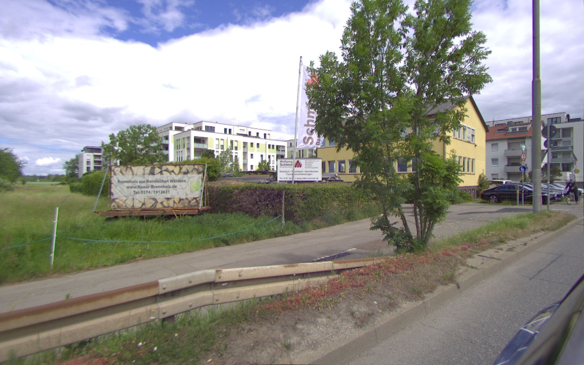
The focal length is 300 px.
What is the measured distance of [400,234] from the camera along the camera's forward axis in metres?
11.3

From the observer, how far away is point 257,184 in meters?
14.6

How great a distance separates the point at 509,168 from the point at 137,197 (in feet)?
197

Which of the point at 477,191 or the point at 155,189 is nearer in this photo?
the point at 155,189

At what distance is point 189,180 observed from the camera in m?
14.9

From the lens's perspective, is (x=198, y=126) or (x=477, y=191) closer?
(x=477, y=191)

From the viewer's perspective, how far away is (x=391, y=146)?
16.0 feet

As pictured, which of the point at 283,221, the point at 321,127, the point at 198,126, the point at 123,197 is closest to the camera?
the point at 321,127

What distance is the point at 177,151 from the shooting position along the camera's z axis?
237 ft

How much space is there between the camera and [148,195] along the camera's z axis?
14864 millimetres

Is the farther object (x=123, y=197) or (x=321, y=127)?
(x=123, y=197)

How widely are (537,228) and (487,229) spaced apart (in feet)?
7.21

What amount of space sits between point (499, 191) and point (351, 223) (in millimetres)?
16052

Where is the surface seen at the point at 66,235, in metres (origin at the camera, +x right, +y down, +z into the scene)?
(-7.17, 1.77, 9.79)

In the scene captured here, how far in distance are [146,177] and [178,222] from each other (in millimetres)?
3293

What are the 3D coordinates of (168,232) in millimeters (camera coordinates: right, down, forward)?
(-4427, 1907, 11156)

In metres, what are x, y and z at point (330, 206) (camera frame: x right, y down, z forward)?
(2.03, 1.26, 14.62)

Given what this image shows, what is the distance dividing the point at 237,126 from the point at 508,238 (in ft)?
245

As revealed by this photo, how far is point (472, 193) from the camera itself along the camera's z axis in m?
29.8

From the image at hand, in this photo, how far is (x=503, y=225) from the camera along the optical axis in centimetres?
830

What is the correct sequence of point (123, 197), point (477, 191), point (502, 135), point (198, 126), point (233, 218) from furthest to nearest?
point (198, 126) → point (502, 135) → point (477, 191) → point (123, 197) → point (233, 218)

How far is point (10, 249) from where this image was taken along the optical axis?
24.4 feet

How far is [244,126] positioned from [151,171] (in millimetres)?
65709
